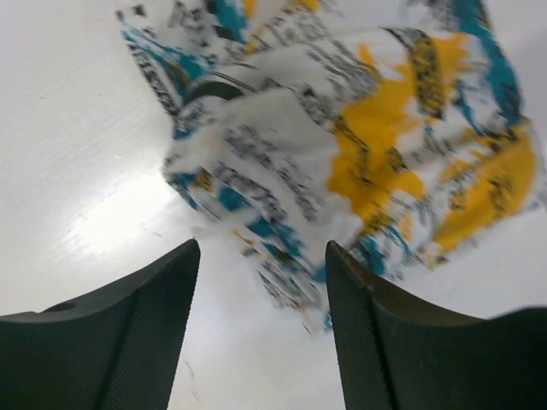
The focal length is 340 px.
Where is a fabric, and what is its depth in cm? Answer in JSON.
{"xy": [340, 123], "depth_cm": 21.7}
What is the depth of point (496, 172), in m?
0.249
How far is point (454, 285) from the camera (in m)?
0.322
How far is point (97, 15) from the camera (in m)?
0.219
